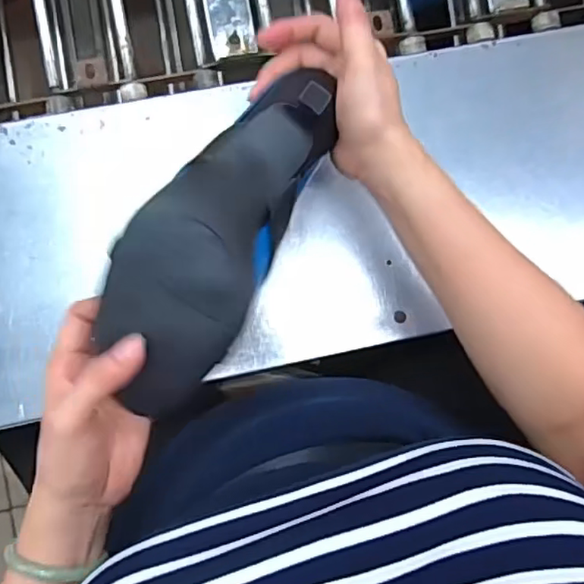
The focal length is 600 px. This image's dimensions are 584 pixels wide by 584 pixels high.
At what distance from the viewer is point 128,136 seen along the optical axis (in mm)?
492

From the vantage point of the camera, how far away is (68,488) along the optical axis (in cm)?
34.0

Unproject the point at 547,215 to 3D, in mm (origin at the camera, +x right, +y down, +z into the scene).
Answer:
(229, -71, 538)

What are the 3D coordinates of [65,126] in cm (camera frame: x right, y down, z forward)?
(-18.6, -13.8, 48.6)

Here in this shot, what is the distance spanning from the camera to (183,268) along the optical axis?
347 mm

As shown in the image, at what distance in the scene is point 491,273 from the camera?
396 mm

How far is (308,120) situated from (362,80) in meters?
0.04

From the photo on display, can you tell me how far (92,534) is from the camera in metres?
0.36

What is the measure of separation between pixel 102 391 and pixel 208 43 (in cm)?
35.0

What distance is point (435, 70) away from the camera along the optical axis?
0.52 metres

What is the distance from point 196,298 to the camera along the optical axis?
34.9 cm

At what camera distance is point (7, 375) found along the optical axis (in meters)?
0.48

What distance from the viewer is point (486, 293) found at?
0.40 meters

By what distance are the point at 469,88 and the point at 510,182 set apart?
0.09 metres

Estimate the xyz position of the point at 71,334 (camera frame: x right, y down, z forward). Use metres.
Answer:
(-0.138, 0.025, 0.374)
